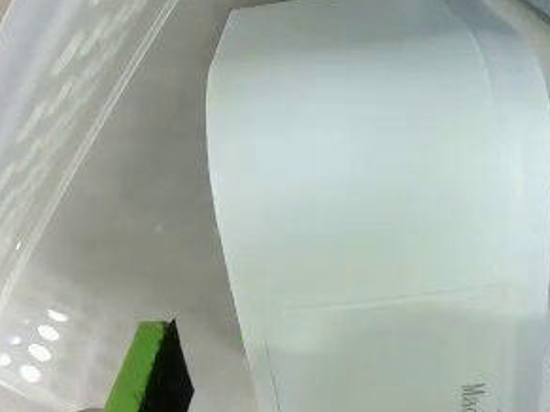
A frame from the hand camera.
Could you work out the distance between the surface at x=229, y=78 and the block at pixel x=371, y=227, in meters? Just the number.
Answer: 0.029
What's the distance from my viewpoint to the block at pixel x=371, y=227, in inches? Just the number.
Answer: 3.8
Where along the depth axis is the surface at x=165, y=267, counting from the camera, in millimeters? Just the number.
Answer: 181
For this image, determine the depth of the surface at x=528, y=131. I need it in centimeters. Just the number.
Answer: 9.2
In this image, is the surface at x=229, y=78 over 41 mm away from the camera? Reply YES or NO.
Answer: YES
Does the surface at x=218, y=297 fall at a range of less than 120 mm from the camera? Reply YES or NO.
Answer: NO
